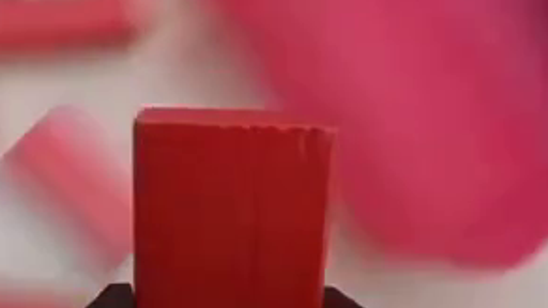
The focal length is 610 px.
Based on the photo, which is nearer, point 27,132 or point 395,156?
point 27,132

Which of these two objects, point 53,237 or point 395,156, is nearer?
point 53,237

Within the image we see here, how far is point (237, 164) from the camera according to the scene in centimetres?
8.6

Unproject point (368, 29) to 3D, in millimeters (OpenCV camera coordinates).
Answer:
(42, -57, 300)

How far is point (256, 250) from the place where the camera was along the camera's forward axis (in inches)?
3.49

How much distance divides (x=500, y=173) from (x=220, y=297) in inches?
9.51

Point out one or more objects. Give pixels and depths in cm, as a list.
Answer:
- red block (229, 277): 8.9 cm

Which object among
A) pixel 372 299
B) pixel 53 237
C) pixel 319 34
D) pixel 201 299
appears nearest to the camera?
pixel 201 299

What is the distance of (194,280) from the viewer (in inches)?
3.46

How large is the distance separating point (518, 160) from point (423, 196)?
54 millimetres

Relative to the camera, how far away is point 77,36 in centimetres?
24.2

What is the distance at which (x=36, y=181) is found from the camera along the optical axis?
225 millimetres

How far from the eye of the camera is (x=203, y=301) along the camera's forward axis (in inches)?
3.48

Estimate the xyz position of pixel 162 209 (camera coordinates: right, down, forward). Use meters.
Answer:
(-0.016, 0.008, 0.086)

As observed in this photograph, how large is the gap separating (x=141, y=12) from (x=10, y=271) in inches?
4.67

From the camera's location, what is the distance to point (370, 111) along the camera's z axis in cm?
28.9

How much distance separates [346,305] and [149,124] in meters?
0.043

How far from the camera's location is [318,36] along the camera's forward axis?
0.290 meters
